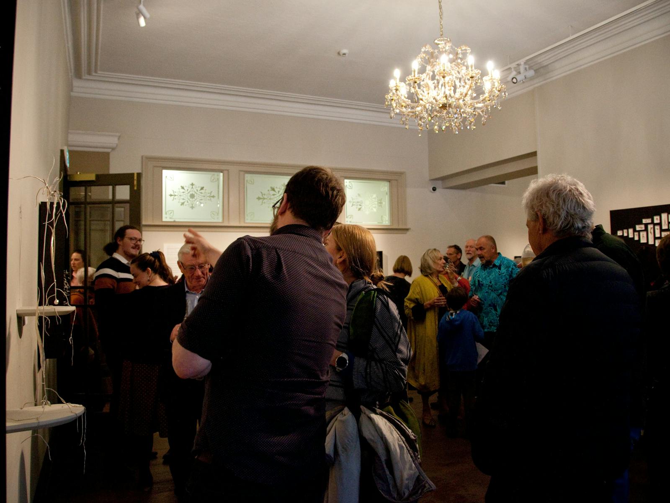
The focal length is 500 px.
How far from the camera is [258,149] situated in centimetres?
719

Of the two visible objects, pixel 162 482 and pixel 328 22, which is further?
pixel 328 22

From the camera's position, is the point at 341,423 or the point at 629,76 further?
the point at 629,76

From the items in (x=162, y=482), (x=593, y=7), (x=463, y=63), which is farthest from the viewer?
(x=463, y=63)

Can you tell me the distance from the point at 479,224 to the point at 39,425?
7.99 meters

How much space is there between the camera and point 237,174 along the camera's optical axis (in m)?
7.05

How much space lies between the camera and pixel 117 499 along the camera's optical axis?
3.07m

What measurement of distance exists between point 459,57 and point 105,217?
372 centimetres

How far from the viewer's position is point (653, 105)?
4.90m

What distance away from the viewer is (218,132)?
22.9 feet

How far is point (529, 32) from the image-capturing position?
5.40 metres

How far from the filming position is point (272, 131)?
727 centimetres

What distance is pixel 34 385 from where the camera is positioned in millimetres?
2648

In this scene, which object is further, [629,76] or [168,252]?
[168,252]

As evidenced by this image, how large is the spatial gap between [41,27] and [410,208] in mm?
6184

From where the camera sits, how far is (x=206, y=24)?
5160 mm

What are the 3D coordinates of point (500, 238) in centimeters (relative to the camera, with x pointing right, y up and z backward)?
(293, 23, -882)

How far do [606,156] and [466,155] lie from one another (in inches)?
93.0

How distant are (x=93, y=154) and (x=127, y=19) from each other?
1988mm

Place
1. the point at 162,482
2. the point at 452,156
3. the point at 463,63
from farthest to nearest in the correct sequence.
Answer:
the point at 452,156
the point at 463,63
the point at 162,482

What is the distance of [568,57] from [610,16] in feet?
2.07

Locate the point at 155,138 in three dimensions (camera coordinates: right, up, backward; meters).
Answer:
(-2.39, 1.51, -6.66)

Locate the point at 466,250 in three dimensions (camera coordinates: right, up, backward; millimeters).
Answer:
(1615, 18, -6117)
